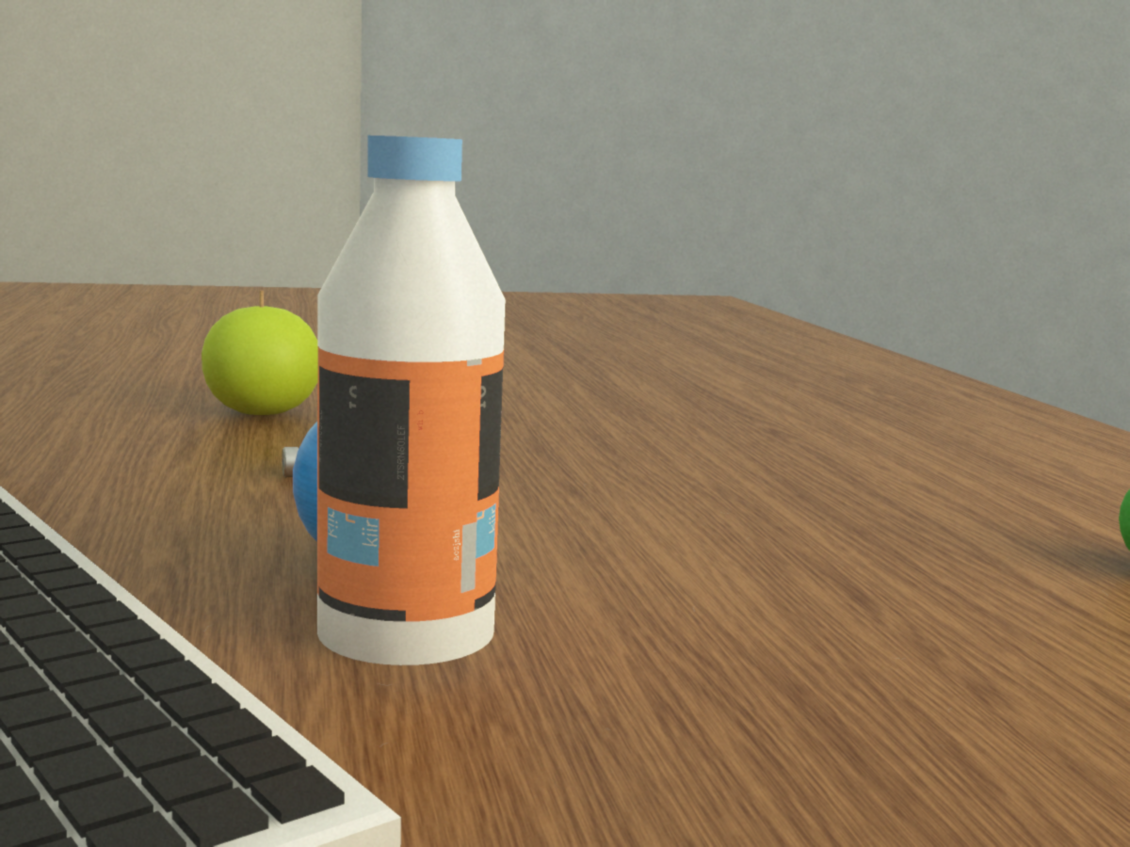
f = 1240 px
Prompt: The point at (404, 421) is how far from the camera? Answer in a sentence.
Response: The point at (404, 421) sits about 38.5 centimeters away.

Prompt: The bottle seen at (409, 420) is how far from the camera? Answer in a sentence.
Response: The bottle seen at (409, 420) sits about 38.5 centimeters away.

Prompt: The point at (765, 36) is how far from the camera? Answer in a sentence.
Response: The point at (765, 36) sits about 300.7 centimeters away.

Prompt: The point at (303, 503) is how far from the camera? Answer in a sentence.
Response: The point at (303, 503) sits about 47.0 centimeters away.

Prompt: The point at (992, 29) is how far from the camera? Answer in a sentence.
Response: The point at (992, 29) sits about 267.9 centimeters away.

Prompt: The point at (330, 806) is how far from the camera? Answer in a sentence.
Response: The point at (330, 806) sits about 28.6 centimeters away.

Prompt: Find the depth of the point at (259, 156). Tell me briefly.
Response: Estimated at 360.3 centimeters.

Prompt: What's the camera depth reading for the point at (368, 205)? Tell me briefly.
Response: About 39.4 centimeters from the camera.

